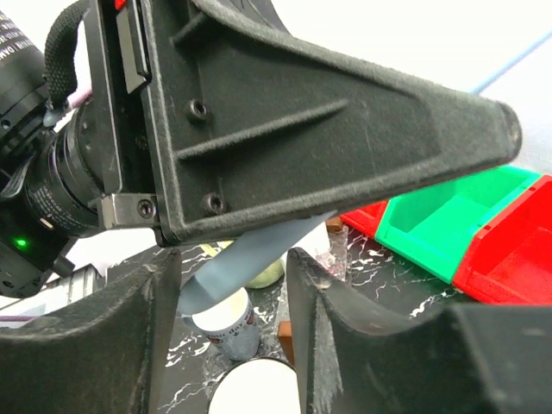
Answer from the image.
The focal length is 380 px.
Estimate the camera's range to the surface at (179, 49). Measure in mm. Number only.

115

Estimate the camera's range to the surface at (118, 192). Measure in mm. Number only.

107

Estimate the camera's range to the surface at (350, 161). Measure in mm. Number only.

92

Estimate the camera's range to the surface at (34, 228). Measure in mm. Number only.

188

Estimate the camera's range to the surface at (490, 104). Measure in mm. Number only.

78

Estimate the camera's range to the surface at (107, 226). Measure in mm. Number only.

101

